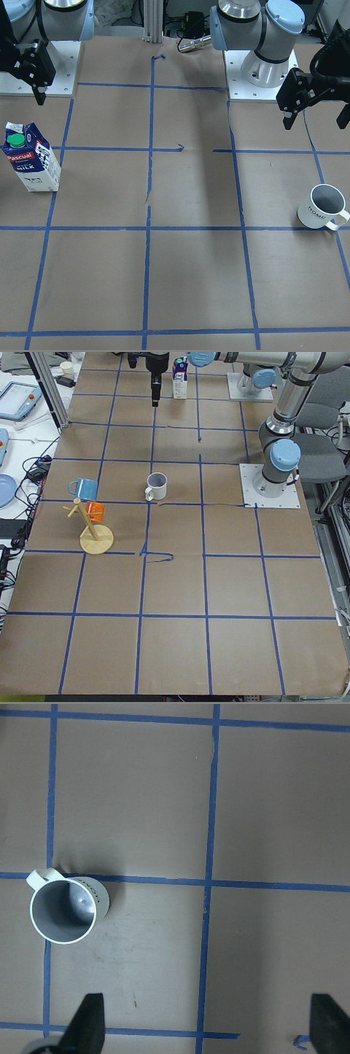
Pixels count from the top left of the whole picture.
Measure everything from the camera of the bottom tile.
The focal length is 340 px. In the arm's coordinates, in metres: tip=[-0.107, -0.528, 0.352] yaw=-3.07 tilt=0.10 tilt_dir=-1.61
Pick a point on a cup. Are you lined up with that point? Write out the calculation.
Cup: pixel (68, 910)
Going straight down, the gripper lands at: (186, 913)
Gap right in the image ≈ -0.182 m
Gap up in the image ≈ 0.009 m
Image right, in the arm's axes = (cos(yaw), sin(yaw)) = (cos(-3.07), sin(-3.07)) = (-0.997, -0.072)
Image up, in the arm's axes = (-sin(yaw), cos(yaw)) = (0.072, -0.997)
Move = gap right × image right + gap up × image up = -0.182 × (-0.997, -0.072) + 0.009 × (0.072, -0.997) = (0.182, 0.004) m
Target = tip + move = (-0.107, -0.528) + (0.182, 0.004) = (0.075, -0.524) m
Length of the move = √(0.182² + 0.004²) = 0.182 m
Lined up (within 0.02 m)? 0.182 ≥ 0.02, so no
